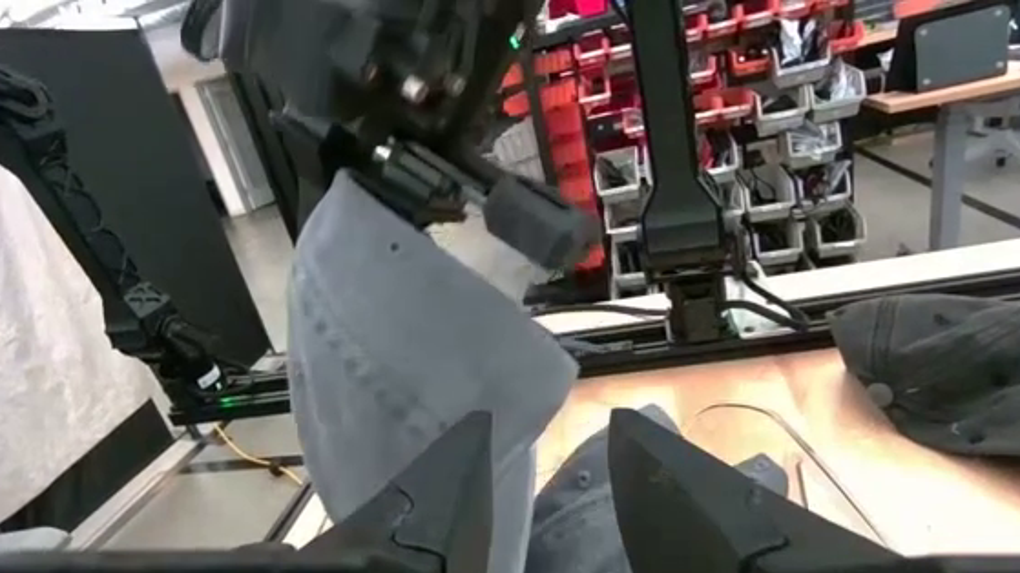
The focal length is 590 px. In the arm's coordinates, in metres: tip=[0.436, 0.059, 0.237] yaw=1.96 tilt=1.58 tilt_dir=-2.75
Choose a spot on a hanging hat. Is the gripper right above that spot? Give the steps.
Hanging hat: at (415, 365)
Going straight down, the gripper lands: below the picture
Offset right in the picture: about -0.040 m
Offset up in the picture: about 0.081 m
Picture right, in the arm's axes = (cos(yaw), sin(yaw)) = (cos(1.96), sin(1.96)) = (-0.379, 0.925)
Picture up, in the arm's axes = (-sin(yaw), cos(yaw)) = (-0.925, -0.379)
Move = offset right * picture right + offset up * picture up = -0.040 * (-0.379, 0.925) + 0.081 * (-0.925, -0.379) = (-0.060, -0.068) m
New position = tip + move = (0.436, 0.059) + (-0.060, -0.068) = (0.376, -0.009) m
Length of the move = sqrt((-0.060)^2 + (-0.068)^2) = 0.091 m
Lined up (within 0.02 m)? 0.091 >= 0.02, so no
